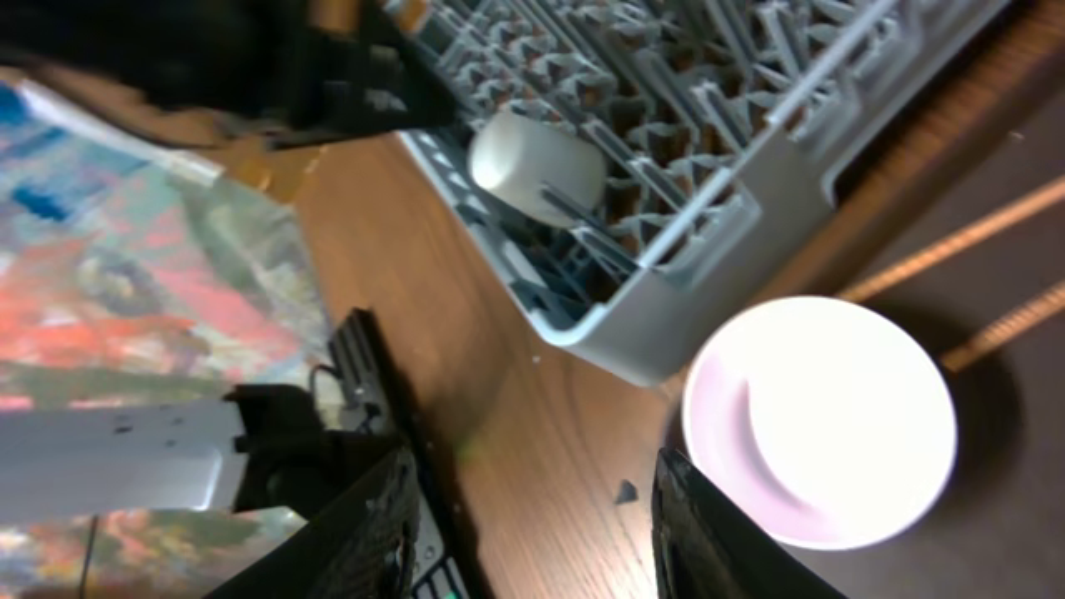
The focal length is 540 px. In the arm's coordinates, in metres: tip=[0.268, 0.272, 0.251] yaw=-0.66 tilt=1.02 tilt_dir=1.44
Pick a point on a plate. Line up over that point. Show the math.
Plate: pixel (819, 413)
Spot straight below the gripper: (833, 512)
Offset right in the picture ≈ 0.000 m
Offset up in the picture ≈ 0.051 m
Picture right, in the arm's axes = (cos(yaw), sin(yaw)) = (cos(-0.66), sin(-0.66)) = (0.790, -0.613)
Picture up, in the arm's axes = (-sin(yaw), cos(yaw)) = (0.613, 0.790)
Move = offset right × picture right + offset up × picture up = 0.000 × (0.790, -0.613) + 0.051 × (0.613, 0.790) = (0.031, 0.040) m
Goal = tip + move = (0.268, 0.272) + (0.031, 0.040) = (0.299, 0.312) m
Length of the move = √(0.031² + 0.040²) = 0.051 m
Lined up already (within 0.02 m)? 0.051 ≥ 0.02, so no
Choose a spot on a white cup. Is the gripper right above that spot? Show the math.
White cup: pixel (526, 155)
Spot straight below the gripper: (833, 512)
Offset right in the picture ≈ -0.131 m
Offset up in the picture ≈ 0.227 m
Picture right, in the arm's axes = (cos(yaw), sin(yaw)) = (cos(-0.66), sin(-0.66)) = (0.790, -0.613)
Picture up, in the arm's axes = (-sin(yaw), cos(yaw)) = (0.613, 0.790)
Move = offset right × picture right + offset up × picture up = -0.131 × (0.790, -0.613) + 0.227 × (0.613, 0.790) = (0.036, 0.260) m
Goal = tip + move = (0.268, 0.272) + (0.036, 0.260) = (0.304, 0.532) m
Length of the move = √(0.036² + 0.260²) = 0.262 m
Lined up (within 0.02 m)? 0.262 ≥ 0.02, so no
